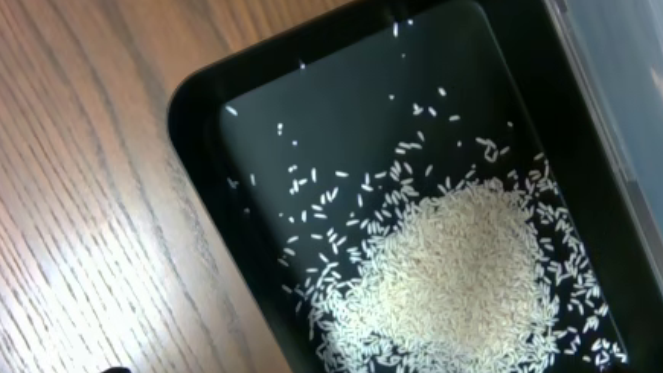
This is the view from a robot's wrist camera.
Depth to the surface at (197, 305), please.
26.5 cm, roughly.

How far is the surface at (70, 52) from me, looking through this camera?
Around 25.7 cm.

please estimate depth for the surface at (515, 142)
Maybe 27.2 cm.

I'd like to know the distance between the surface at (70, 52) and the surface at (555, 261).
approx 28.1 cm

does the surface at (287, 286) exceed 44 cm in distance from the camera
no

